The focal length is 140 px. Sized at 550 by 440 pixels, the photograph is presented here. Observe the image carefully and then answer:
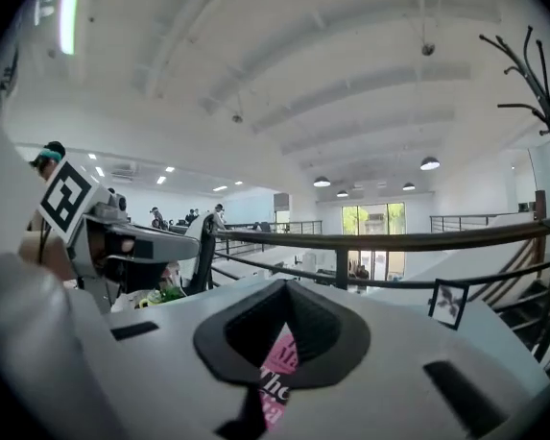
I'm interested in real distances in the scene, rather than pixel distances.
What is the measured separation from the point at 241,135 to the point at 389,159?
5005mm

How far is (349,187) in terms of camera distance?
18.856 feet

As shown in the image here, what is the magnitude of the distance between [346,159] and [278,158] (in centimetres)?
242.5

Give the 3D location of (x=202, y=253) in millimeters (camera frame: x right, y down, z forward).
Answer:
(-501, 231, 941)

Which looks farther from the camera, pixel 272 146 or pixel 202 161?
pixel 272 146

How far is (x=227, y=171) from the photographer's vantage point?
343.9cm

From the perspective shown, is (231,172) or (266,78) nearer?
(266,78)

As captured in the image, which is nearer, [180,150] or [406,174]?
[180,150]

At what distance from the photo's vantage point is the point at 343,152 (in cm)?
429.3

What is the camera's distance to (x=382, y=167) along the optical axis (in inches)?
177.32

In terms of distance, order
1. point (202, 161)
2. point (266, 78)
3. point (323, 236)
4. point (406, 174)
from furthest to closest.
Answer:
point (406, 174), point (202, 161), point (266, 78), point (323, 236)

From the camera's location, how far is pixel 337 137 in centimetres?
356.0

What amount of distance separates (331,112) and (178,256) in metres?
4.01

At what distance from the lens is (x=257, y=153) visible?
161.71 inches

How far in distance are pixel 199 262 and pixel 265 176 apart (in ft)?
12.81

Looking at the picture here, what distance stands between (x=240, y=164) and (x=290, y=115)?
183.1 cm

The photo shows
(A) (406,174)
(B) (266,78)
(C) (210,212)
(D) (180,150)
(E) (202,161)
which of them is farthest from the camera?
(A) (406,174)

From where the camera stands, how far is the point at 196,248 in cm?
17.0

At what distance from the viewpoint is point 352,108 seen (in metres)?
2.50

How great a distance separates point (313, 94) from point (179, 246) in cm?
361.1

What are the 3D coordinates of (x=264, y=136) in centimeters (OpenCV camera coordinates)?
(-36.5, -261.6, 413.3)

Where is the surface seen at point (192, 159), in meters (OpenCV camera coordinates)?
(-1.788, -1.250, 2.730)

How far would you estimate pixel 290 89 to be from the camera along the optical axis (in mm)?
2302
